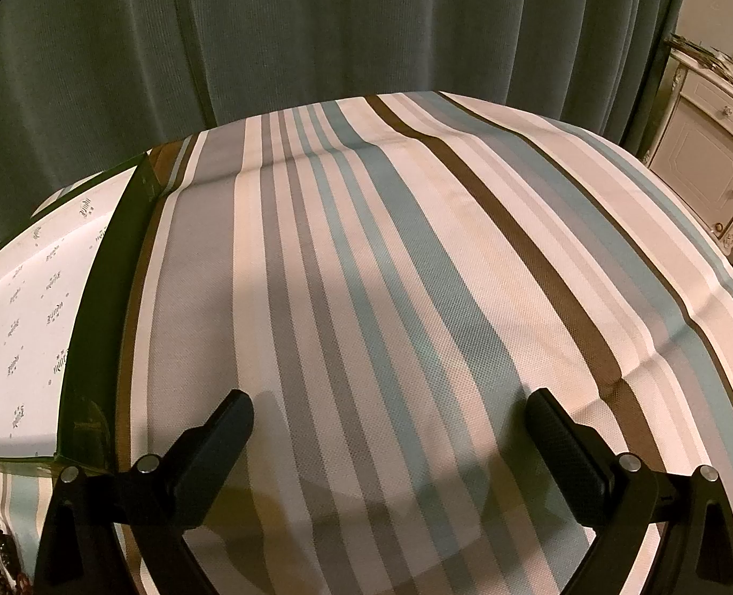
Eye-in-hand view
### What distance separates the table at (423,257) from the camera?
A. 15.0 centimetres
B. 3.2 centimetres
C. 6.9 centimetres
A. 15.0 centimetres

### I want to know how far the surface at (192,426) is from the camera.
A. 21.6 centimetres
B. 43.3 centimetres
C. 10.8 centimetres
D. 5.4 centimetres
C. 10.8 centimetres

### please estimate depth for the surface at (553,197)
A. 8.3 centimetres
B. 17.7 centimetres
B. 17.7 centimetres

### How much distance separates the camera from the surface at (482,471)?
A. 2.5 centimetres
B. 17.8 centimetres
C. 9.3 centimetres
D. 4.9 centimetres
C. 9.3 centimetres

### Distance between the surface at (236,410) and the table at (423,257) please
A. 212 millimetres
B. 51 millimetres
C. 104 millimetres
C. 104 millimetres

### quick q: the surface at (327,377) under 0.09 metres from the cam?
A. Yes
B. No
B. No

